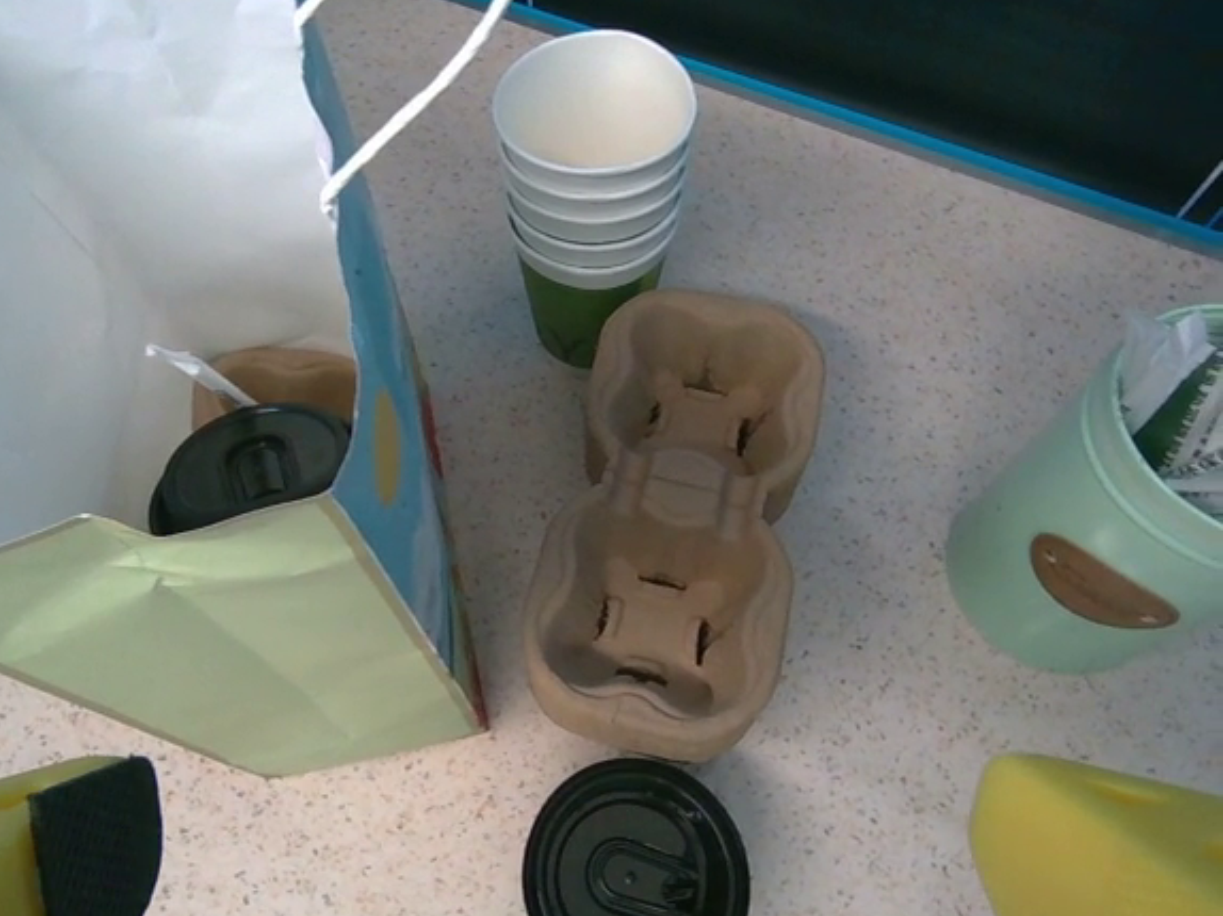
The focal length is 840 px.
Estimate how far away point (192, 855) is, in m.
0.389
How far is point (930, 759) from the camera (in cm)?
39.6
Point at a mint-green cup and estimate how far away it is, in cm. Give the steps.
Location: (1083, 565)
Endpoints: (1022, 453), (1145, 652)
Span in pixels = √((1145 - 1022)² + (652 - 453)²) = 234 px
Real span ≈ 10.1 cm
Depth = focal length · real span / span in pixels = 840 · 10.1 / 234 = 36.3 cm
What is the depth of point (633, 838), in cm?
34.9
